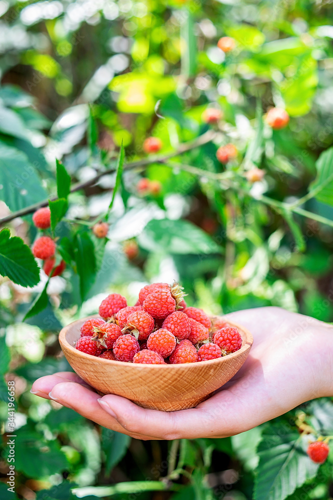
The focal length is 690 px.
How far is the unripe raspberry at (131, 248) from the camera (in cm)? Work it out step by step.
Edge pixels: (130, 240), (130, 260)
Actual size ~ 2.0 cm
Apparent size = 260 - 240 = 20 px
Depth = focal length * actual size / apparent size = 690 * 2.0 / 20 = 69.0 cm
